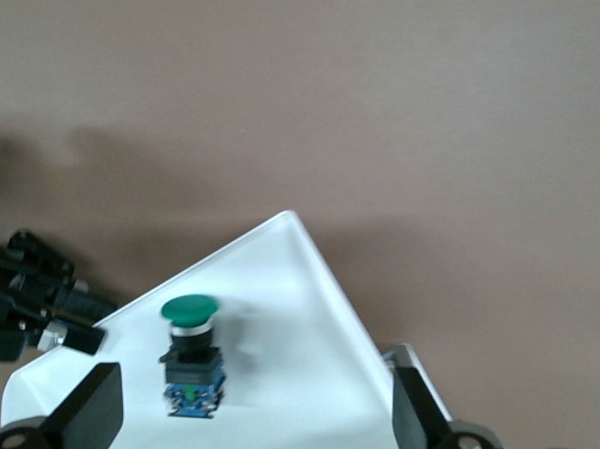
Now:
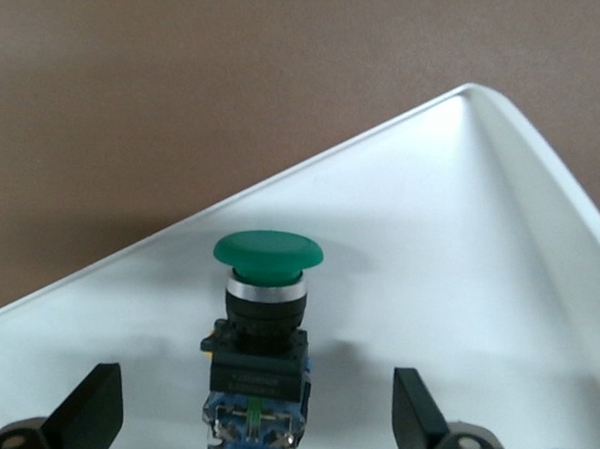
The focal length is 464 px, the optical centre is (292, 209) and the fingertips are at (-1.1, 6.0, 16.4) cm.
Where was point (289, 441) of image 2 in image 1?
[209, 406]
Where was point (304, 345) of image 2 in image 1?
[215, 354]
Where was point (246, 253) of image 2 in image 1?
[177, 311]
